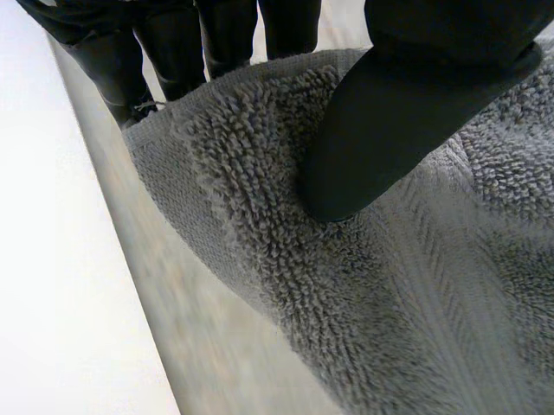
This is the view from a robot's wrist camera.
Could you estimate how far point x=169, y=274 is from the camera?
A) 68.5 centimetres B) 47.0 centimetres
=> A) 68.5 centimetres
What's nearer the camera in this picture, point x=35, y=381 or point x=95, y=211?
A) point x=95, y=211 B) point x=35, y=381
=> B) point x=35, y=381
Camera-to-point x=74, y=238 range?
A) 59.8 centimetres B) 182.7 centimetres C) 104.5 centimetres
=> A) 59.8 centimetres
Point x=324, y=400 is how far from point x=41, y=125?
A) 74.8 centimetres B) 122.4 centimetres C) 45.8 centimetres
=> A) 74.8 centimetres
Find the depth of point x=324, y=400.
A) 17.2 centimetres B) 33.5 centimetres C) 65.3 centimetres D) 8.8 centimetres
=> C) 65.3 centimetres
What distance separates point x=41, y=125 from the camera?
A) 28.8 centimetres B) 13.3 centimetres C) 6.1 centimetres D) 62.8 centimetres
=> D) 62.8 centimetres
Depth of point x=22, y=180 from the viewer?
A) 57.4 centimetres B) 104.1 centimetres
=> A) 57.4 centimetres
